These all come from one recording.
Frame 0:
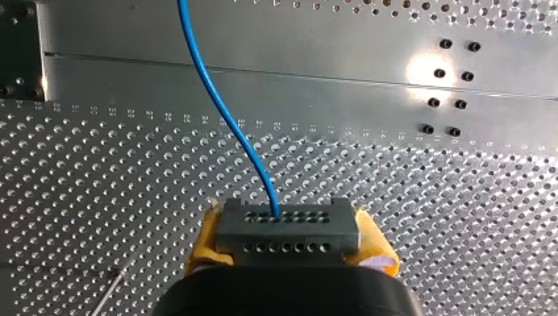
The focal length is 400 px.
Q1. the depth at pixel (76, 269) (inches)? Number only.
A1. 19.4

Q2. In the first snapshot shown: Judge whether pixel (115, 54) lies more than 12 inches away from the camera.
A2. yes

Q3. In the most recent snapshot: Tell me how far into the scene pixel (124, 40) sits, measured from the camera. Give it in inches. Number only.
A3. 16.1

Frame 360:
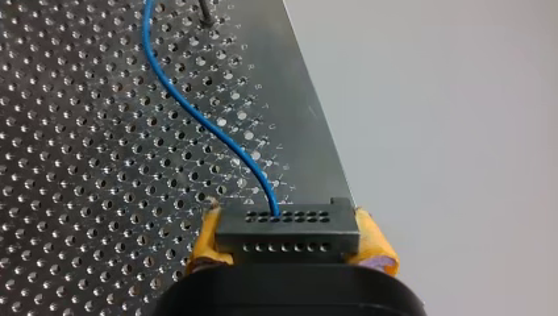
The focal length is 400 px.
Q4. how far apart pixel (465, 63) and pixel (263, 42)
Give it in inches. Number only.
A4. 7.6

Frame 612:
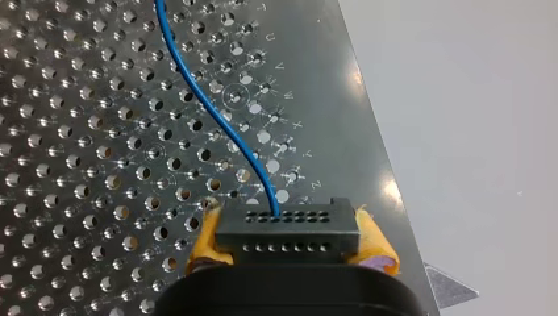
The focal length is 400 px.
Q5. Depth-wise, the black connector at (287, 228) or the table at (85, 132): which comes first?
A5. black connector

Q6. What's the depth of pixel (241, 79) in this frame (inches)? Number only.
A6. 10.1

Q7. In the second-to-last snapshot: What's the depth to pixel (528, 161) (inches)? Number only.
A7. 14.8

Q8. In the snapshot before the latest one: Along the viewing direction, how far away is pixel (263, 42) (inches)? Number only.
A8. 14.7

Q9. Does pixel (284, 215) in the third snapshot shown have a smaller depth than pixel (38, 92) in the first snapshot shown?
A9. yes

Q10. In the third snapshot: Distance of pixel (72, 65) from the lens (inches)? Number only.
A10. 10.1

